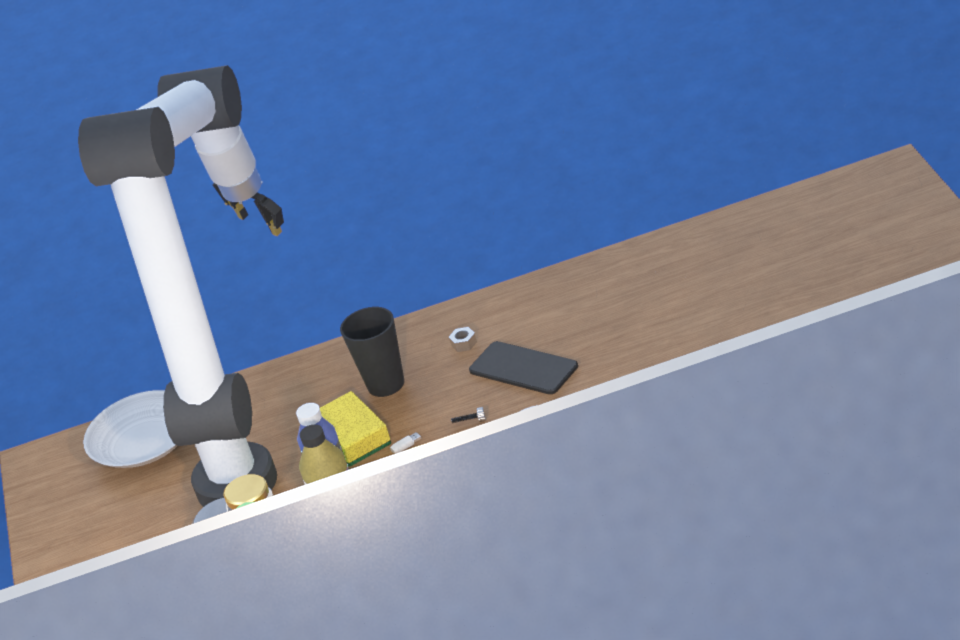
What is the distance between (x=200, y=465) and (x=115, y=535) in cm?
14.5

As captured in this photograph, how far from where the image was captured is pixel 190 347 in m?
2.70

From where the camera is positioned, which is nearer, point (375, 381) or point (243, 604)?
point (243, 604)

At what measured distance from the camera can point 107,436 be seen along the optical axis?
2.99 meters

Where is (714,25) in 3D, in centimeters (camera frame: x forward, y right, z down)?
(502.4, 55.3, -69.4)

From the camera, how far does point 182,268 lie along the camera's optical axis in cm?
266.2

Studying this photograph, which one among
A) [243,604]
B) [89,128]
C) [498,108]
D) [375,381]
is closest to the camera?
[243,604]

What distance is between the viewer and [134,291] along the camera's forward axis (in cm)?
466.4

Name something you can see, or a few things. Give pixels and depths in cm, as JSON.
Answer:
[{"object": "sponge", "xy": [356, 427], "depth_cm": 284.6}, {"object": "USB stick", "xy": [405, 443], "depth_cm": 283.7}]

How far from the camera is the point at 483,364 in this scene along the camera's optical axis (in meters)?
2.94

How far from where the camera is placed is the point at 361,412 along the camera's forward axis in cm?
287.0

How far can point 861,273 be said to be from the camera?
292.7 cm

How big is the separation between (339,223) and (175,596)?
2479 mm

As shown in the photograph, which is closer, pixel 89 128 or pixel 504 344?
pixel 89 128

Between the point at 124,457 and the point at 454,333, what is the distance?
490 mm

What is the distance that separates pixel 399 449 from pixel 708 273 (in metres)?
0.52

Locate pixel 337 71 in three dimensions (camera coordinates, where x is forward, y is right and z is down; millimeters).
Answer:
(5250, -351, -612)

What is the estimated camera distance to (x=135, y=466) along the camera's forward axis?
2.91 m
